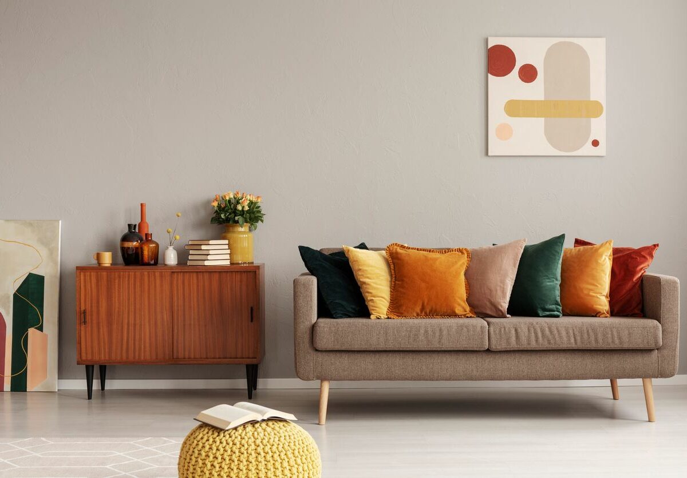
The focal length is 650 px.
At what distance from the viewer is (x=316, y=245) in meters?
4.13

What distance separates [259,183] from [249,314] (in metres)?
0.86

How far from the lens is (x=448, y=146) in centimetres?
414

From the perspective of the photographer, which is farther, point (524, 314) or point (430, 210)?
point (430, 210)

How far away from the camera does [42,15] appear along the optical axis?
160 inches

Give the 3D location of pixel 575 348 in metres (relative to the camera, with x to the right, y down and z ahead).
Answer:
(1.14, 0.54, 3.20)

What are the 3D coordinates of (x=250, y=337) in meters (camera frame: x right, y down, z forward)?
(-0.53, 0.57, 3.76)

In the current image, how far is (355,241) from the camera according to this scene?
4.14 meters

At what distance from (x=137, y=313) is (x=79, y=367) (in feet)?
2.34

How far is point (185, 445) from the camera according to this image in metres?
2.07

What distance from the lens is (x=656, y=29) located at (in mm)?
4141

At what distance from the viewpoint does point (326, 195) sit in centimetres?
413

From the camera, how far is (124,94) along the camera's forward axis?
161 inches

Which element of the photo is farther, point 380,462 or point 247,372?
point 247,372

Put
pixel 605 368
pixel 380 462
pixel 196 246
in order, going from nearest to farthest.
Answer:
pixel 380 462, pixel 605 368, pixel 196 246

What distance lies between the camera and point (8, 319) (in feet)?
13.2

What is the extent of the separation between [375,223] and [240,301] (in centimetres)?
99

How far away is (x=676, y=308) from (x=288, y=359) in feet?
7.30

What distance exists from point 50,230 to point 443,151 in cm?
251

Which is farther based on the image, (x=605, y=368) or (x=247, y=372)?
(x=247, y=372)

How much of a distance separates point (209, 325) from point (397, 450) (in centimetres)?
142

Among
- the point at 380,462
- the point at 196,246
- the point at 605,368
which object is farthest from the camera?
the point at 196,246

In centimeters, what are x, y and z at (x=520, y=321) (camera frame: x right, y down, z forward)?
(88, 41, 323)
